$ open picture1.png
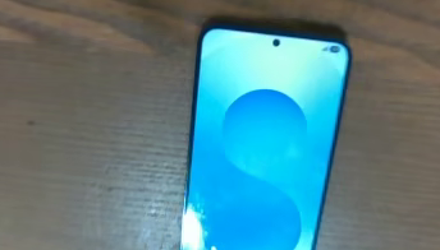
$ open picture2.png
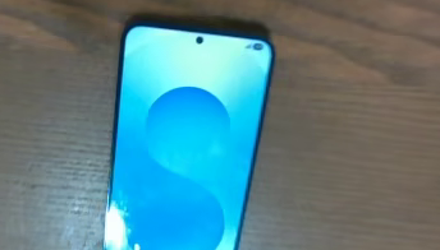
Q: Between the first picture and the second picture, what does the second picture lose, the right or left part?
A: left
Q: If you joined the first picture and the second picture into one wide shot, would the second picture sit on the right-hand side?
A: yes
